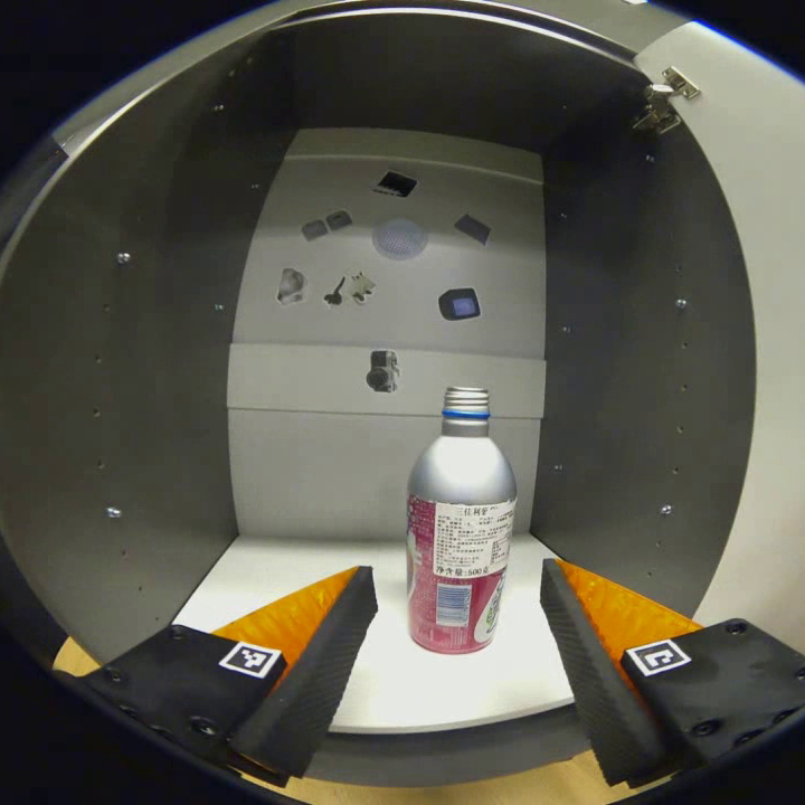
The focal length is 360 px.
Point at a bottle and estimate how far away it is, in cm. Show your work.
Position in the image: (462, 476)
Opposite edges: (408, 519), (512, 521)
Span in the image = sqrt((512 - 408)^2 + (521 - 519)^2) = 104 px
Actual span ≈ 5.6 cm
Distance from the camera = focal length * actual span / span in the image = 360 * 5.6 / 104 = 19.4 cm
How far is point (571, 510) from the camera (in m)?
0.334
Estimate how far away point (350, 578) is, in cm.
12.7
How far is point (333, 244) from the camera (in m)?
0.343
